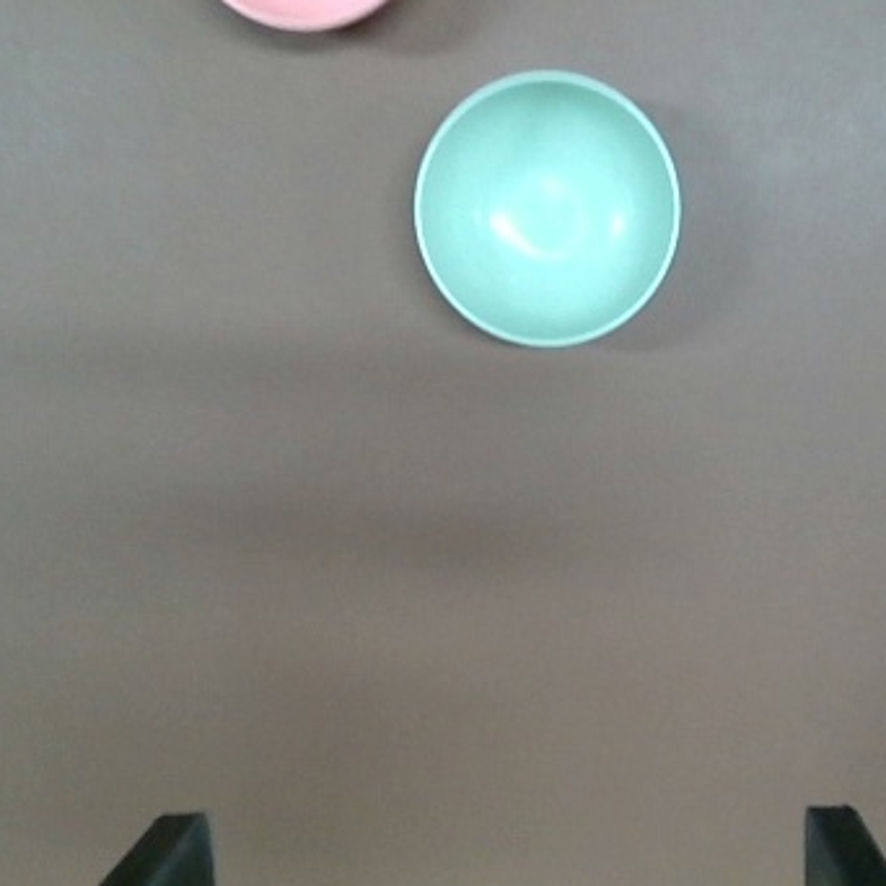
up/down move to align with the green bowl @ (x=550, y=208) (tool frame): 15.1 cm up
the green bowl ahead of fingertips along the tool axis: 41.0 cm
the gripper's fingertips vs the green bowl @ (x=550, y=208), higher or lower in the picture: lower
